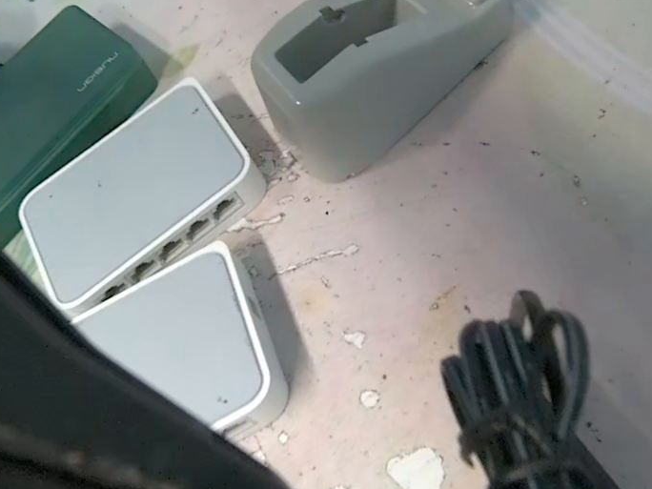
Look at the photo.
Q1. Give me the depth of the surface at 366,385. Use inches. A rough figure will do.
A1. roughly 10 inches

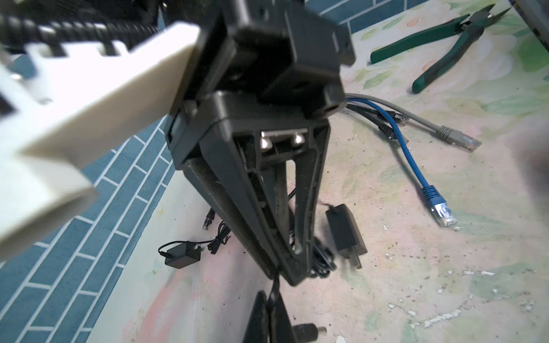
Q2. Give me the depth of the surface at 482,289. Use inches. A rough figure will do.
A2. roughly 7 inches

